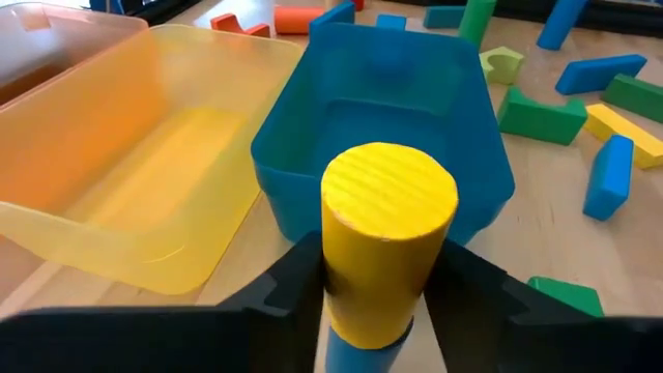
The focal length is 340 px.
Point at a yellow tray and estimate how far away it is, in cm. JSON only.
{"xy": [130, 185], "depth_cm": 23.1}
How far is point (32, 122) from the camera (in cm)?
18.6
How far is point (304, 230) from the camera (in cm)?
18.7
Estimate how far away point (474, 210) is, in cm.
15.4
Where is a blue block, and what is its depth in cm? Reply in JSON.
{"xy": [587, 76], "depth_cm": 33.2}
